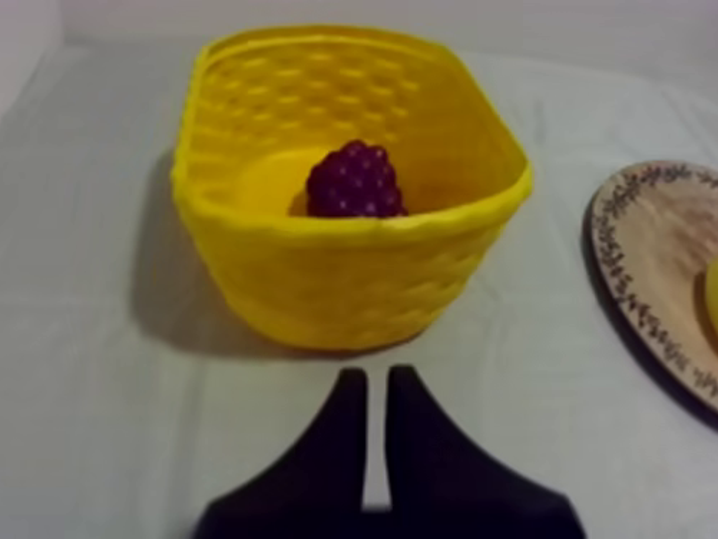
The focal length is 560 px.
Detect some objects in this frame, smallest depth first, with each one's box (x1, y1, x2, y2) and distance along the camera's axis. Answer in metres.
purple grape bunch: [307, 140, 407, 218]; 0.359 m
yellow basket: [172, 26, 532, 350]; 0.426 m

